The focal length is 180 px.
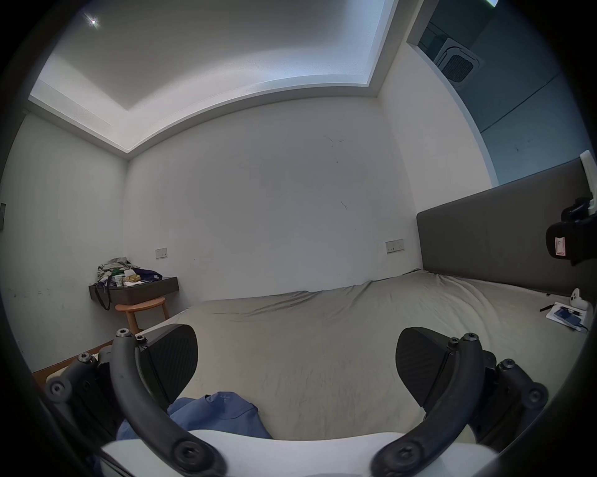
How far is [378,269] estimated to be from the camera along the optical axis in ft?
4.433

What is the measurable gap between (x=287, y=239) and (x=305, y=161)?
2.271ft

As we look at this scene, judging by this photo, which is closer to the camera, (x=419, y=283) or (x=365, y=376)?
(x=365, y=376)

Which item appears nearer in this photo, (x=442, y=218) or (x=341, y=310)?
(x=341, y=310)

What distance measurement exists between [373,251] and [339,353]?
3.361ft

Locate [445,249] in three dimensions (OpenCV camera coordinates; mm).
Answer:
(1040, 67, 972)

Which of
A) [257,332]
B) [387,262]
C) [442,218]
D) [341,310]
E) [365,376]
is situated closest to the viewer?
[365,376]

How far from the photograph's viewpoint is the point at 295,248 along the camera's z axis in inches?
54.67

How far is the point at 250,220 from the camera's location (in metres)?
1.413

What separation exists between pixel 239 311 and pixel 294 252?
1.992ft

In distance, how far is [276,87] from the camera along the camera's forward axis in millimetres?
1366

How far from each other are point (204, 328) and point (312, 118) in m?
1.878

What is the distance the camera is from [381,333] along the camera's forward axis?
557 millimetres

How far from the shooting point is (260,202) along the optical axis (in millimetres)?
1417

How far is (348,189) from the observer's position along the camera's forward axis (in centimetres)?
139.1

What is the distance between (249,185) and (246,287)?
861 millimetres

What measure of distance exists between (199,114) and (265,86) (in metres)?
0.747

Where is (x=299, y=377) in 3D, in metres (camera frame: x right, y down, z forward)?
(0.001, 0.395, 0.409)

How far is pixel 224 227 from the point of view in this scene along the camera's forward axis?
1419mm

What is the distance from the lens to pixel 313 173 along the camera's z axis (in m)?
1.410

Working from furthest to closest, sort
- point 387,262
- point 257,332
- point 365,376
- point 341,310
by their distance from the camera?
point 387,262 > point 341,310 > point 257,332 > point 365,376

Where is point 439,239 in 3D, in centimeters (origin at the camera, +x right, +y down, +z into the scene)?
(103.2, 0.1, 103.1)
